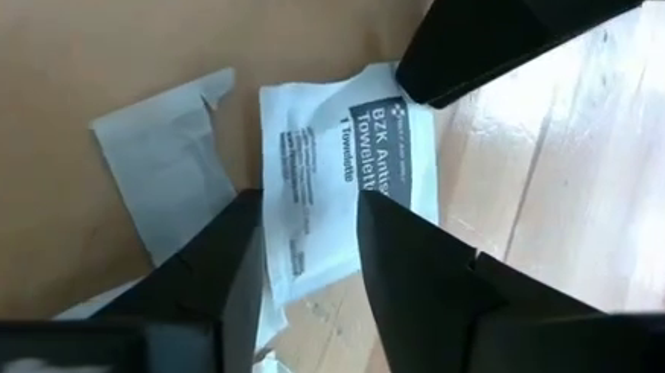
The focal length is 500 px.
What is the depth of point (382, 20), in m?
0.12
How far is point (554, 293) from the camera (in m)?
0.06
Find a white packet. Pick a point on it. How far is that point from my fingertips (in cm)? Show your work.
Where the fingertips would meet: at (323, 218), depth ~ 10.9 cm
White packet: at (349, 136), depth ~ 11.8 cm
Forward = object depth - fingertip depth = 11.8 - 10.9 = 0.9 cm
Right of the fingertips ~ 0.7 cm
Down from the fingertips ~ -1.8 cm
Total distance = sqrt(forward**2 + right**2 + down**2) = sqrt(0.9**2 + 0.7**2 + (-1.8)**2) = 2.1 cm
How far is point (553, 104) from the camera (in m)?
0.16
